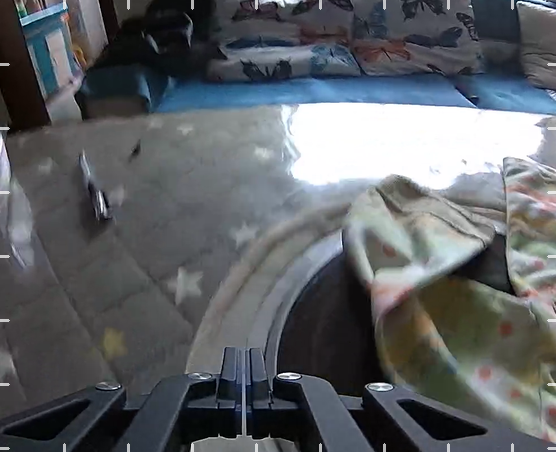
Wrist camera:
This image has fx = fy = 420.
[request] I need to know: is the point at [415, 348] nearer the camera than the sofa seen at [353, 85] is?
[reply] Yes
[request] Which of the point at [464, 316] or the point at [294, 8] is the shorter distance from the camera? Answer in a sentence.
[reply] For the point at [464, 316] versus the point at [294, 8], closer to the camera is the point at [464, 316].
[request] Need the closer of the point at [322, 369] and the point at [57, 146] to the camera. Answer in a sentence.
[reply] Looking at the point at [322, 369] and the point at [57, 146], what sits nearer the lens is the point at [322, 369].
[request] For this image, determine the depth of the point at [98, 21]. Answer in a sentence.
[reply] The point at [98, 21] is at a depth of 3.359 metres.
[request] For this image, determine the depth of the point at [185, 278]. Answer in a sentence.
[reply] The point at [185, 278] appears at a camera distance of 0.260 metres.
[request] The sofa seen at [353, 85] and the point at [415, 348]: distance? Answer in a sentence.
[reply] From the sofa seen at [353, 85] to the point at [415, 348] it is 1.360 metres.
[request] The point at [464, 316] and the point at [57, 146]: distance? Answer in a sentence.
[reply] The 3D distance between the point at [464, 316] and the point at [57, 146] comes to 0.458 metres.
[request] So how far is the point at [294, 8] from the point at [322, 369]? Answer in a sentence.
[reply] Going straight from the point at [294, 8] to the point at [322, 369] covers 1.662 metres.
